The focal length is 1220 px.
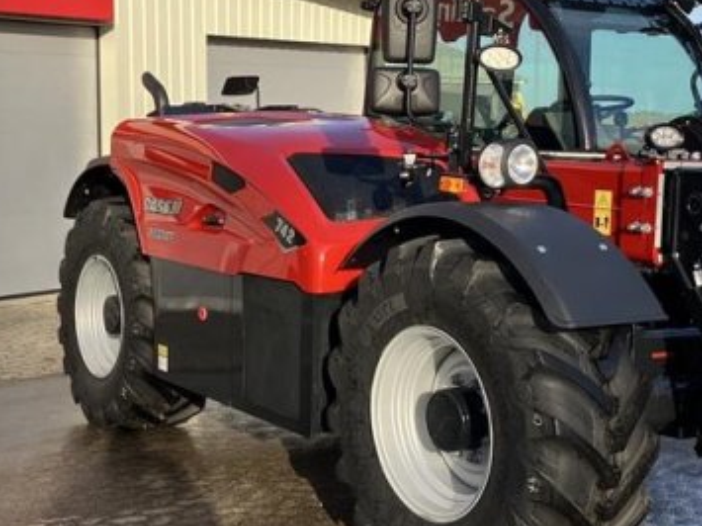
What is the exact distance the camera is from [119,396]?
6.42 meters

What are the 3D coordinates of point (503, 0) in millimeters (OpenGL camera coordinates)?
(635, 1098, -5120)

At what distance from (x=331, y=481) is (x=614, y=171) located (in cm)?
202

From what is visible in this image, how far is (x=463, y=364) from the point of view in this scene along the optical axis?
13.9 feet

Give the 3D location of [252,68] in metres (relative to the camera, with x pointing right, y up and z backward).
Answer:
(-1.10, 2.16, -13.41)

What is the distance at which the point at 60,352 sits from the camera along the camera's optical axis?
364 inches

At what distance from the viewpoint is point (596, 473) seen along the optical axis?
3.60 metres

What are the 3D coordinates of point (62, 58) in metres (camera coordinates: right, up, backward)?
(-2.77, 1.97, -11.55)

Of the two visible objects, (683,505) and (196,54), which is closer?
(683,505)

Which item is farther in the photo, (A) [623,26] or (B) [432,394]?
(A) [623,26]

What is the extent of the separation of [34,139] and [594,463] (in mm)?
8818

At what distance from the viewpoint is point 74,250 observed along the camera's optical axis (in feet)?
22.9

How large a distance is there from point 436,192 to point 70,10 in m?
7.11

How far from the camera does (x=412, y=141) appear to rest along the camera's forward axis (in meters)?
5.39

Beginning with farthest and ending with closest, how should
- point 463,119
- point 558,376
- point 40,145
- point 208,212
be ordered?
point 40,145 > point 208,212 > point 463,119 > point 558,376

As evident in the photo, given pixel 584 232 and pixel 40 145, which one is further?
pixel 40 145

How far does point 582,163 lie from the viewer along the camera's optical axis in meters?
4.75

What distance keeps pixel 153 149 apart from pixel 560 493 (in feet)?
10.9

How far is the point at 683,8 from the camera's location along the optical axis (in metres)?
5.52

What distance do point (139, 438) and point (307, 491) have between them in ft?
4.72

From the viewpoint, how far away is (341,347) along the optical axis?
4.45m

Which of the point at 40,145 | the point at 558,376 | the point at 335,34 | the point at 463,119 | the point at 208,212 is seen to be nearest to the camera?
the point at 558,376

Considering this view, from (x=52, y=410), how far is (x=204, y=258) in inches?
90.7
